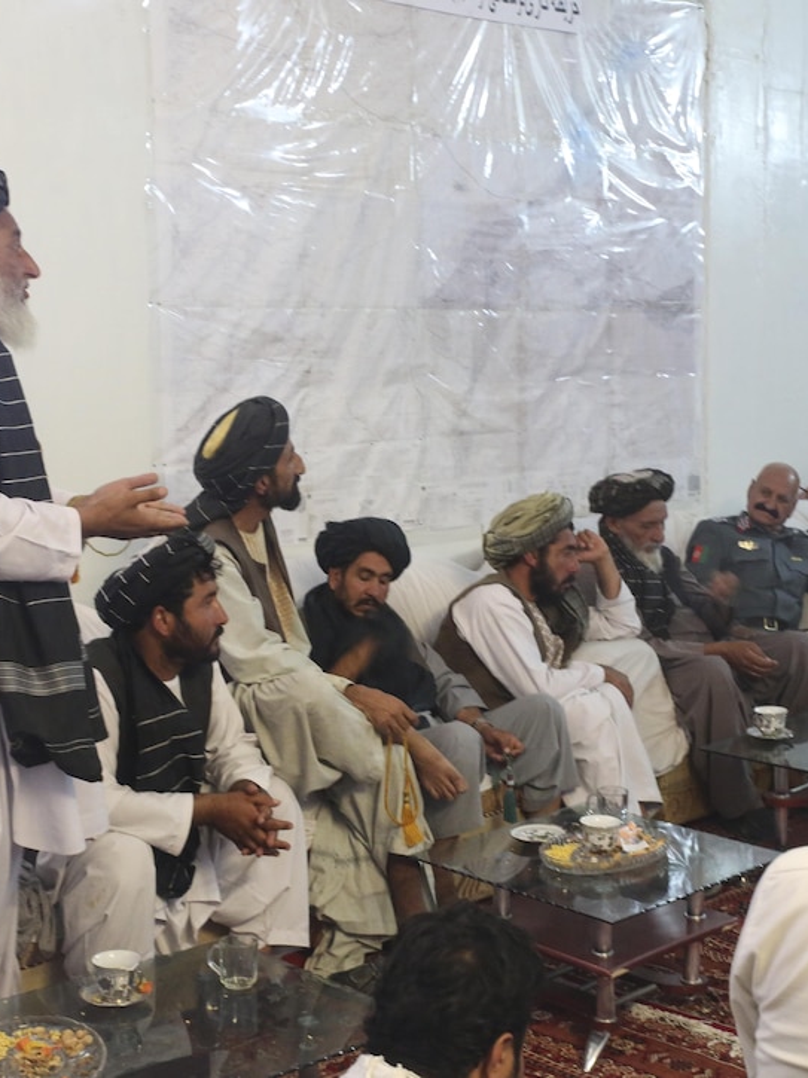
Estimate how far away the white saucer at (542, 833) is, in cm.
334.0
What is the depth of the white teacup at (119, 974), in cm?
243.9
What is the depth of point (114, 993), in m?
2.42
